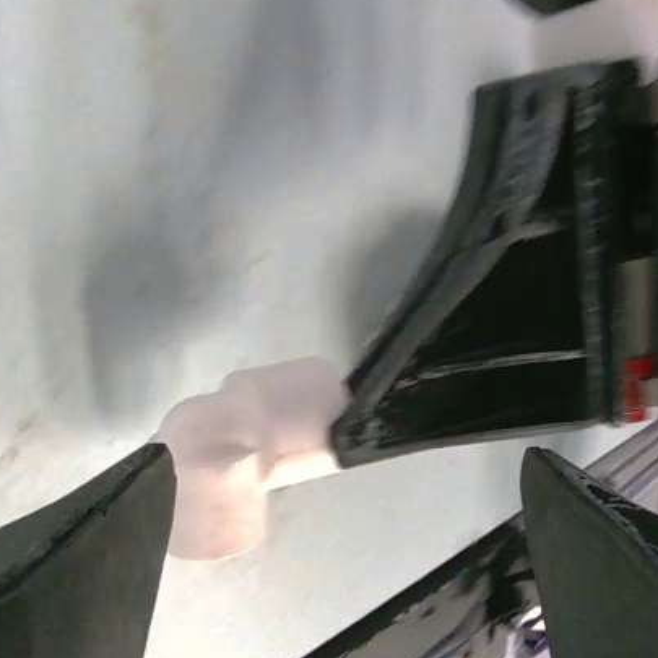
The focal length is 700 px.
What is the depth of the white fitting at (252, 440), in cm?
21.1
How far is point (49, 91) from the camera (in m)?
0.18
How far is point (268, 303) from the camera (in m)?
0.26
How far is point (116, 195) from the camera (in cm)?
20.1
